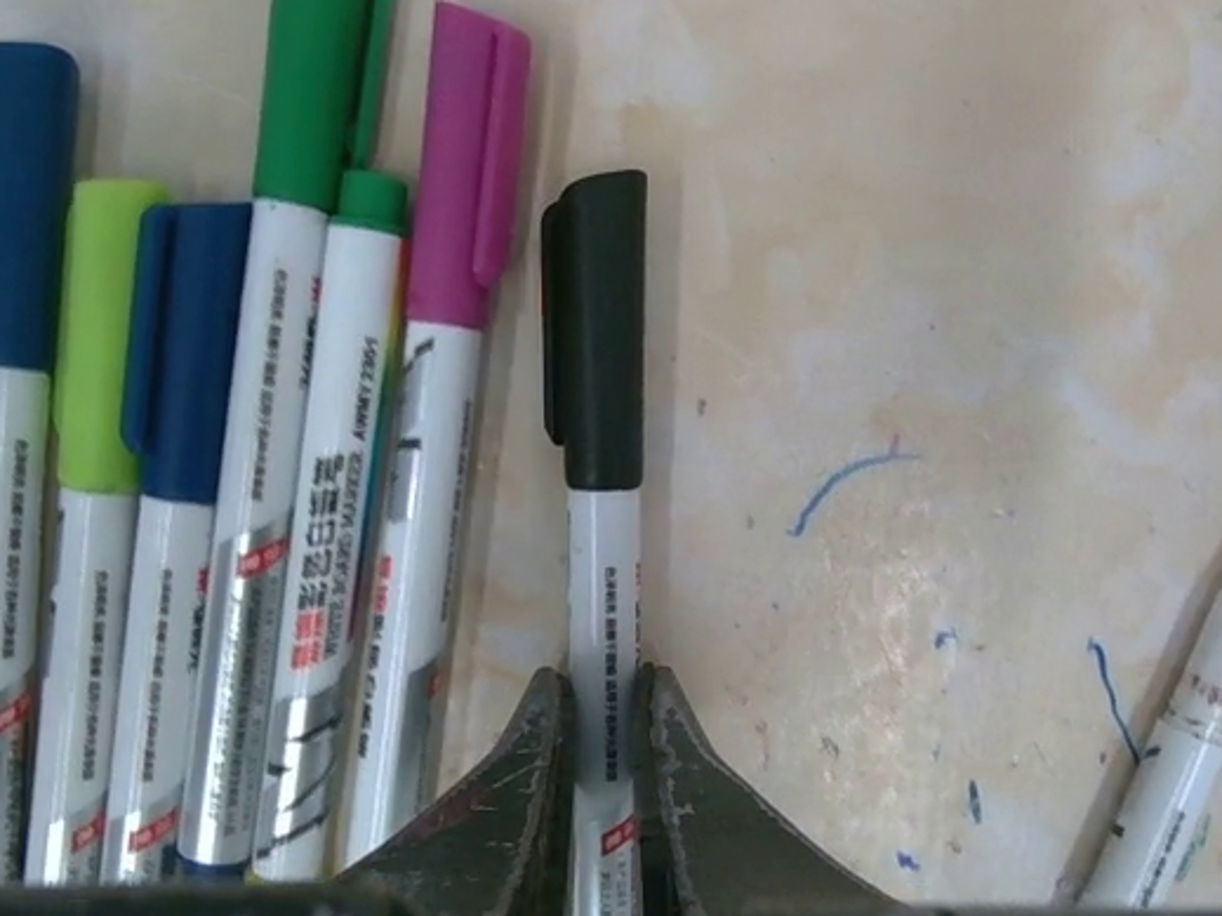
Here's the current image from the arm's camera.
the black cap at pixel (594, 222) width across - 13 mm
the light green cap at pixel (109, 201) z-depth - 132 mm
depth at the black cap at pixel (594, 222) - 133 mm
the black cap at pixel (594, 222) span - 41 mm
